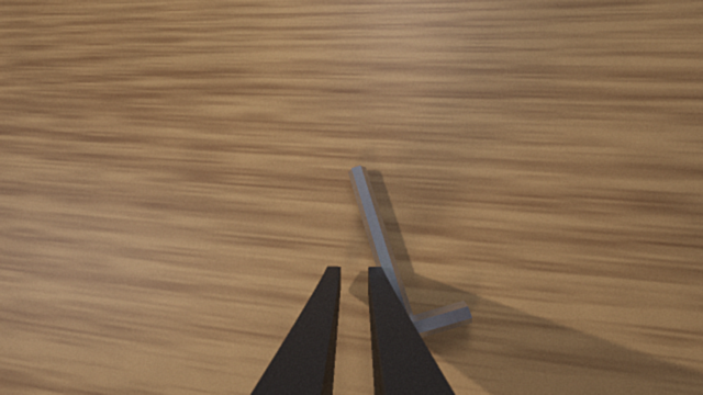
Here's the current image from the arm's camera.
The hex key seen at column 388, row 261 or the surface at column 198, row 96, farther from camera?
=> surface at column 198, row 96
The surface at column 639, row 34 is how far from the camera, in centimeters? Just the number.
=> 16.8
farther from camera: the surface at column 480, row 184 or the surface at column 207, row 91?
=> surface at column 207, row 91
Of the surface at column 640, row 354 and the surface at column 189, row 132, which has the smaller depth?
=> surface at column 640, row 354
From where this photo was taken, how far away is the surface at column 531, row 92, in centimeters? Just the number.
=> 16.6
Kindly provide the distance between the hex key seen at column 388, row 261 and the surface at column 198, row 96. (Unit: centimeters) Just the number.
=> 14.6
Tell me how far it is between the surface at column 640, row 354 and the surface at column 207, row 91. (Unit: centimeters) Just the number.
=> 24.2
